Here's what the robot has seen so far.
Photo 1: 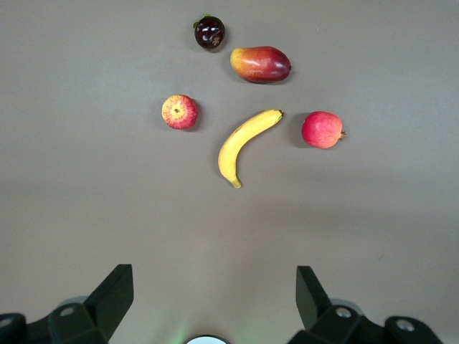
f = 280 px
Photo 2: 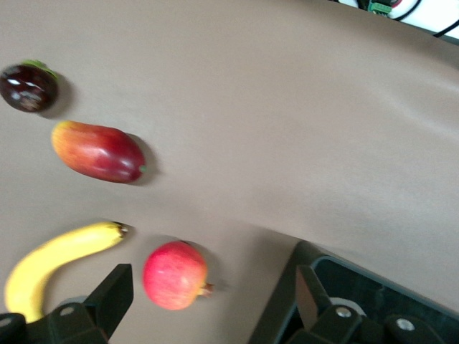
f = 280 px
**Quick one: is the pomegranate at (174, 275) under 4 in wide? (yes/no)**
yes

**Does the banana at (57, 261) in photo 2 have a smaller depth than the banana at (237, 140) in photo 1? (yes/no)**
yes

